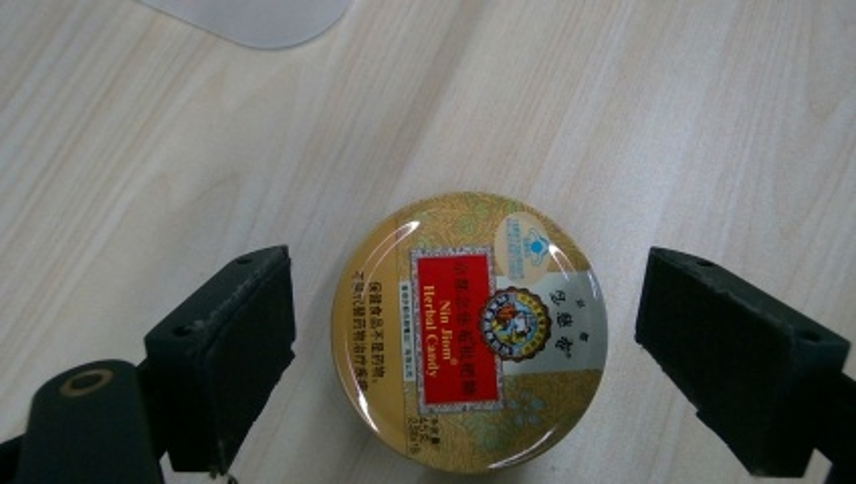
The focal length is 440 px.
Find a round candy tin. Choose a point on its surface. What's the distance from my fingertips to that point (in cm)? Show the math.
Where the fingertips would meet: pixel (465, 271), depth ≈ 11.4 cm
Round candy tin: pixel (471, 313), depth ≈ 11.1 cm
Ahead = object depth − fingertip depth = 11.1 − 11.4 = -0.3 cm
Right of the fingertips ≈ 0.1 cm
Down from the fingertips ≈ 1.1 cm
Distance = √(ahead² + right² + down²) = √((-0.3)² + 0.1² + 1.1²) = 1.1 cm
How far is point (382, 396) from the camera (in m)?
0.108
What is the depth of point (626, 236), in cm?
13.9
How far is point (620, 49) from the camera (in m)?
0.150
